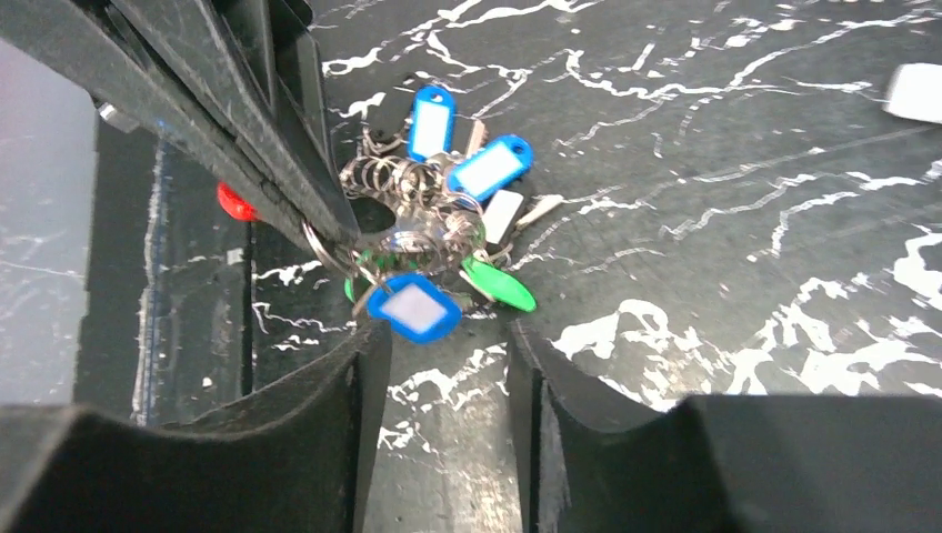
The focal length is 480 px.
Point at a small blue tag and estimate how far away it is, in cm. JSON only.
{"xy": [501, 161], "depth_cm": 22.9}
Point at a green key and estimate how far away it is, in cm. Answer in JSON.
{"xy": [495, 282], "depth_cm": 21.5}
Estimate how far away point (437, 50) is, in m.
0.287
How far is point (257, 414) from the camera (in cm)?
7.4
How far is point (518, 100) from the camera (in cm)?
26.4
